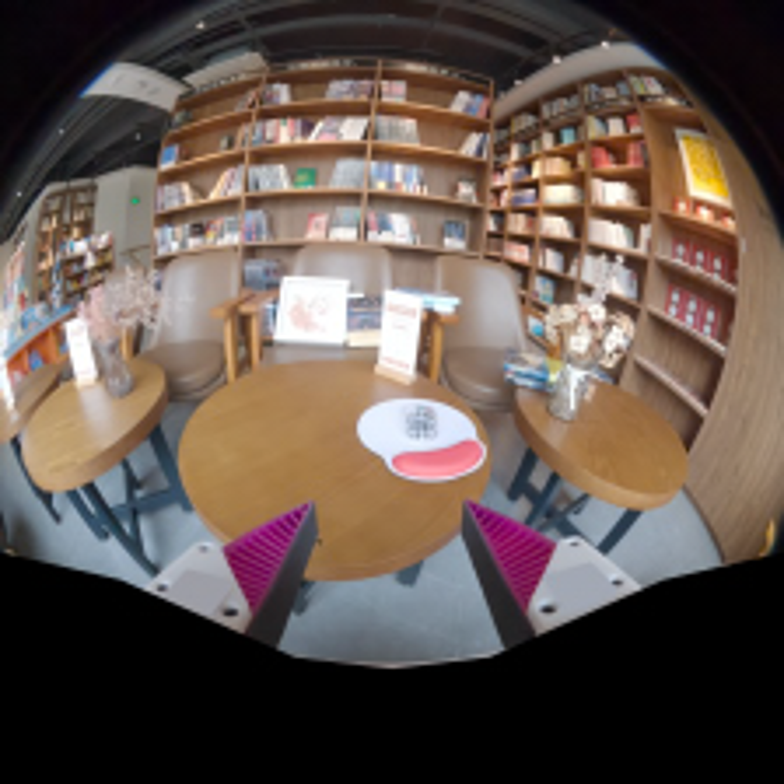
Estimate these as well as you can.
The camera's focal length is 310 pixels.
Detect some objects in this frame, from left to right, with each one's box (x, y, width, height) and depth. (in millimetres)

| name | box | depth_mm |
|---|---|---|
| brown leather chair | [140, 252, 102, 147] | 1110 |
| round wooden side table | [178, 360, 312, 224] | 516 |
| brown leather chair | [242, 242, 150, 126] | 1290 |
| framed picture | [273, 276, 77, 67] | 1225 |
| book | [294, 168, 21, 21] | 1822 |
| book | [304, 214, 25, 24] | 2068 |
| book | [329, 206, 31, 36] | 1890 |
| white table sign | [374, 290, 50, 95] | 712 |
| brown leather chair | [434, 256, 105, 154] | 1389 |
| book | [444, 220, 25, 28] | 2104 |
| round wooden side table | [508, 382, 182, 171] | 576 |
| glass vase | [546, 357, 49, 63] | 649 |

